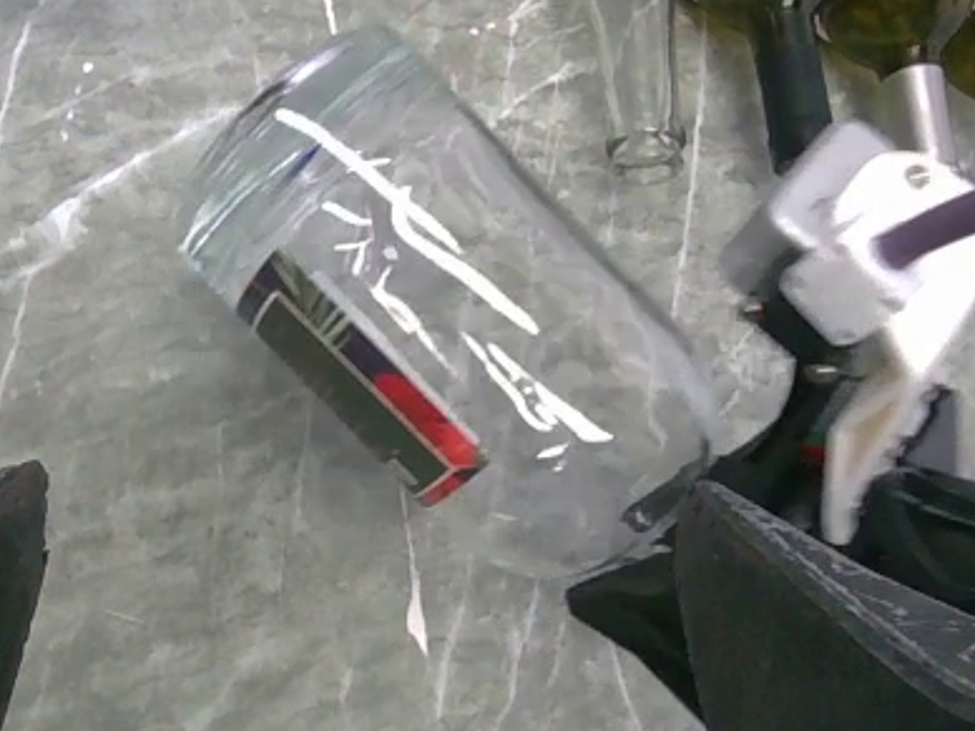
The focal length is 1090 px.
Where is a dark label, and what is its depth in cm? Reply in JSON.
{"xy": [292, 312], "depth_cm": 28.7}
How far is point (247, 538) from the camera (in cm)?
36.5
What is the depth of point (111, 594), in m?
0.341
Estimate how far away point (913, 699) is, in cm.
8.3
